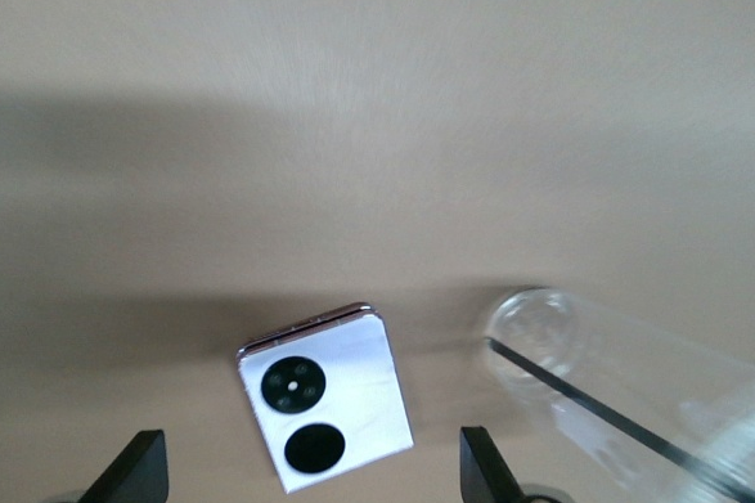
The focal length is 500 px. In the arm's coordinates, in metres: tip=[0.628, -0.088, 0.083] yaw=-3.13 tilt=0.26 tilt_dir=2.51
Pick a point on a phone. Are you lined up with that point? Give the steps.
Phone: at (319, 376)
Spot straight below the gripper: (287, 336)
Offset right in the image ~ 0.014 m
Offset up in the image ~ -0.022 m
Image right, in the arm's axes = (cos(yaw), sin(yaw)) = (cos(-3.13), sin(-3.13)) = (-1.000, -0.012)
Image up, in the arm's axes = (-sin(yaw), cos(yaw)) = (0.012, -1.000)
Move = offset right * image right + offset up * image up = 0.014 * (-1.000, -0.012) + (-0.022) * (0.012, -1.000) = (-0.014, 0.022) m
New position = tip + move = (0.628, -0.088) + (-0.014, 0.022) = (0.614, -0.066) m
Distance to move = sqrt((-0.014)**2 + 0.022**2) = 0.026 m
Lined up (within 0.02 m)? 0.026 >= 0.02, so no
